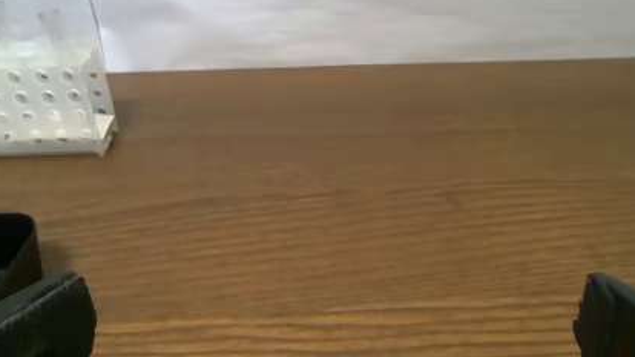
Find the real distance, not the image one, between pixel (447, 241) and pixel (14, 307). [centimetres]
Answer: 32.1 cm.
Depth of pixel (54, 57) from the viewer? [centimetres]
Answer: 42.2 cm.
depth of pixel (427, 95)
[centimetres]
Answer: 56.3 cm.
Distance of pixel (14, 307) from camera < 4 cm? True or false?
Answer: False.
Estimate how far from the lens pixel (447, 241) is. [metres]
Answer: 0.367 m.
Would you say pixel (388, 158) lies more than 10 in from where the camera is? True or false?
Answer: True.
